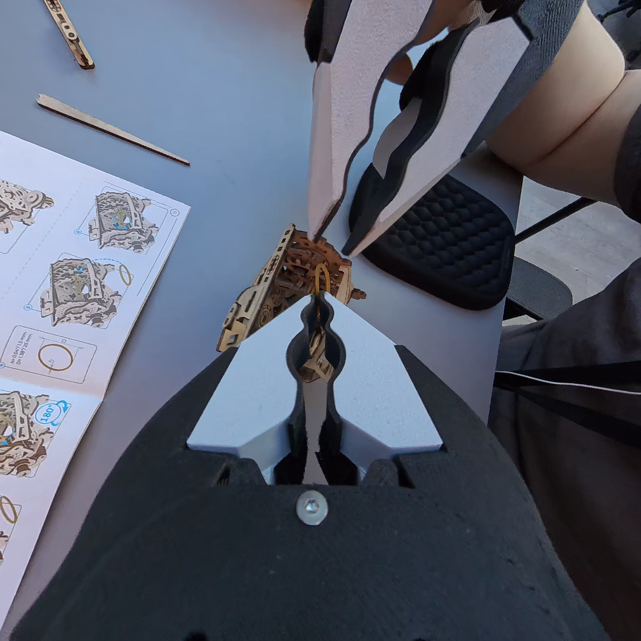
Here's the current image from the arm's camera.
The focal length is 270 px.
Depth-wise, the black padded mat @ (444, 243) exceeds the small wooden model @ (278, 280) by 4 in.
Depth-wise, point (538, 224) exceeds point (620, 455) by 25 in.
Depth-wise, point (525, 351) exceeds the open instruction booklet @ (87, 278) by 5 in.
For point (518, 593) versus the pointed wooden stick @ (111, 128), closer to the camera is point (518, 593).
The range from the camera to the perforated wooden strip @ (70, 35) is 8 in.
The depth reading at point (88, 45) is 8 in.
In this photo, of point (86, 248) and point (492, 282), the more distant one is point (492, 282).
